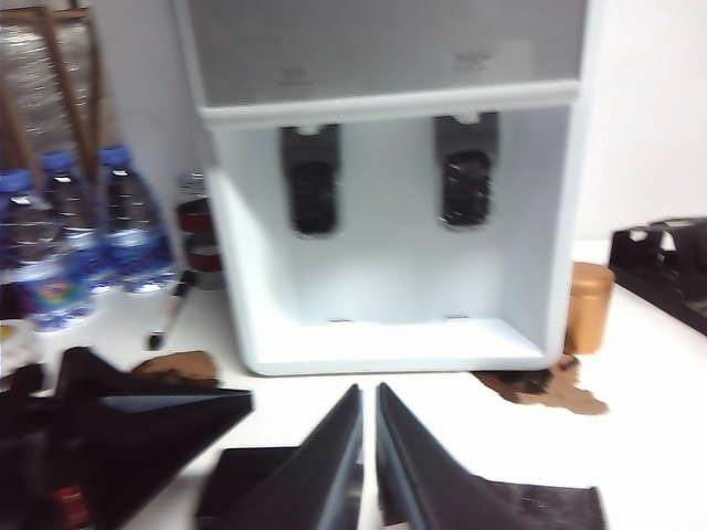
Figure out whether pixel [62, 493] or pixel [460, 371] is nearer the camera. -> pixel [62, 493]
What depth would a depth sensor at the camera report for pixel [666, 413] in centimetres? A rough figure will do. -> 34
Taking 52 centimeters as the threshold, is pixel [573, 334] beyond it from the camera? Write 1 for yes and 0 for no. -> 0
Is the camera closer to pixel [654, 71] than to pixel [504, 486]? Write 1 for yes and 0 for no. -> 0
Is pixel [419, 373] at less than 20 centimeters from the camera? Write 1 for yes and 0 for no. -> 0
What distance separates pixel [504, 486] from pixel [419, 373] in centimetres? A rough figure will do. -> 12
